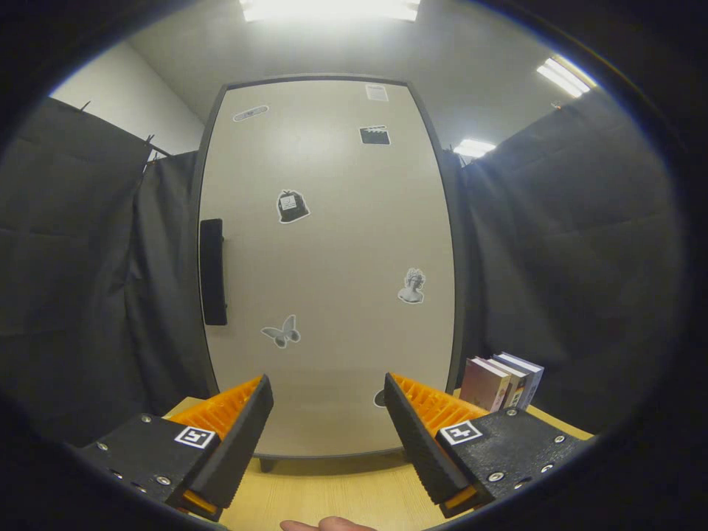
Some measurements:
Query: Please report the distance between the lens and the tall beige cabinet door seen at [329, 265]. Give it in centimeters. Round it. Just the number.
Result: 29
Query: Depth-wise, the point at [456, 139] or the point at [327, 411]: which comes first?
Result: point at [327, 411]
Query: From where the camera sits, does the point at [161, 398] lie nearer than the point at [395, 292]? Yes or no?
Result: no
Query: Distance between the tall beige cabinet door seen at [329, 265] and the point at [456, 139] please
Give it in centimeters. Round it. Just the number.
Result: 290
